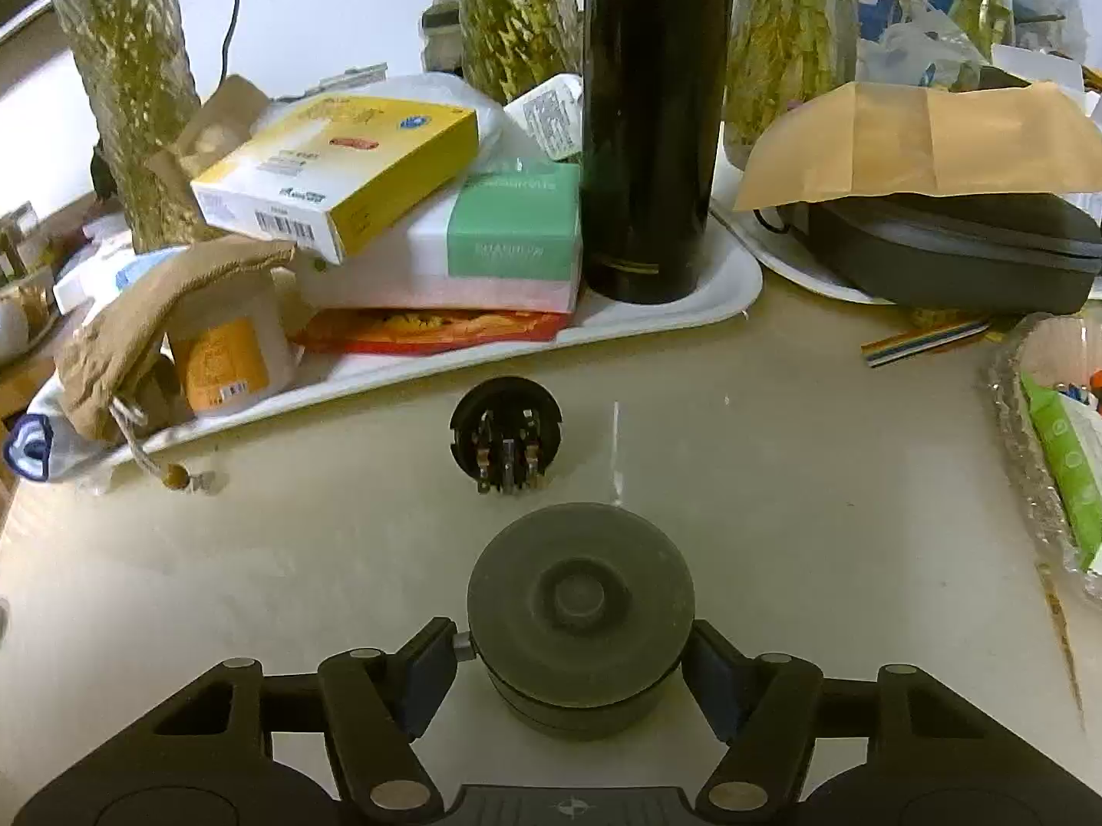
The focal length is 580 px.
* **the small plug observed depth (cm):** 20.2
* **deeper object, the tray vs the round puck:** tray
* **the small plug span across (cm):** 3.9
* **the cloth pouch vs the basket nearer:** cloth pouch
